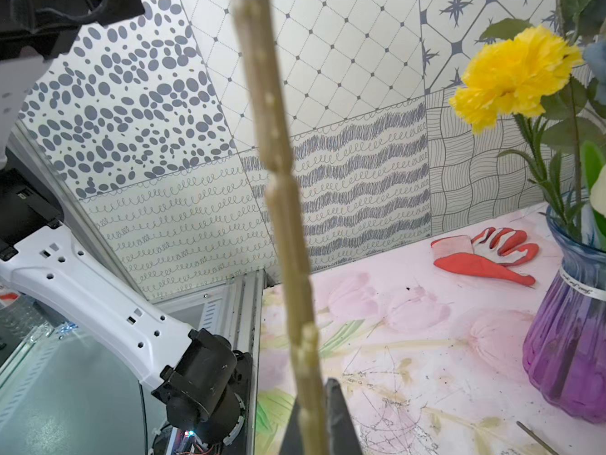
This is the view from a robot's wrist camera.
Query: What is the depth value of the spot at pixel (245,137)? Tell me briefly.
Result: It's about 552 millimeters away.
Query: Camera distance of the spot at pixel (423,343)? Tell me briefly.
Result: Approximately 447 millimeters.
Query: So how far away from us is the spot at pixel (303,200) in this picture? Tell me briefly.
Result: Roughly 620 millimeters from the viewpoint.
